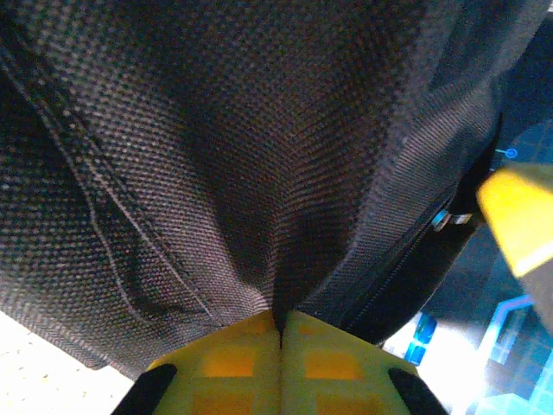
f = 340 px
So how far is the student bag at pixel (259, 156) from point (204, 357)?
A: 9.4 centimeters
B: 17.9 centimeters
C: 4.9 centimeters

C

Which one is farther, camera-wise: point (454, 128) or the student bag at pixel (259, 156)?
A: point (454, 128)
B: the student bag at pixel (259, 156)

A

Give me the depth of point (536, 206).
A: 27.5 centimeters
B: 12.8 centimeters
C: 6.0 centimeters

B

Could you estimate how far point (498, 337) is from the camera?
A: 16.5 centimeters
B: 31.9 centimeters
C: 61.6 centimeters

C

between point (313, 155) and point (521, 116) which is further from camera
A: point (313, 155)
B: point (521, 116)

B

How far from the camera would you say point (204, 357) is?
A: 4.3 centimeters
B: 6.7 centimeters

B

